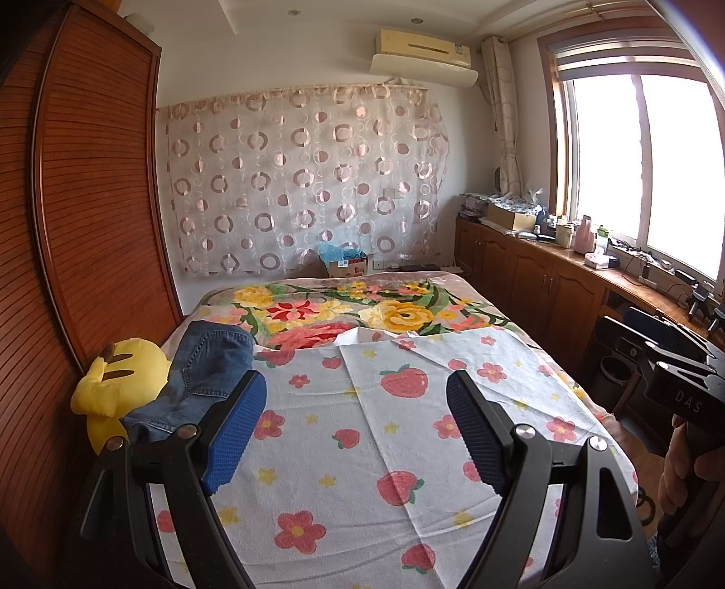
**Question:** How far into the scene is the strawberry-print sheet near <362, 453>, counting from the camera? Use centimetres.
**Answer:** 31 cm

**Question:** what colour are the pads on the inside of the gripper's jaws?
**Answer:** the pads are blue.

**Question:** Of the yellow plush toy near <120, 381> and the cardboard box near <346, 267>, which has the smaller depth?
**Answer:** the yellow plush toy

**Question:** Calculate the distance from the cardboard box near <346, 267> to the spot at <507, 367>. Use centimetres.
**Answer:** 158 cm

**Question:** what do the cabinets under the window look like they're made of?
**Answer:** they look like they're made of wood.

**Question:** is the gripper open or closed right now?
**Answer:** it's wide open

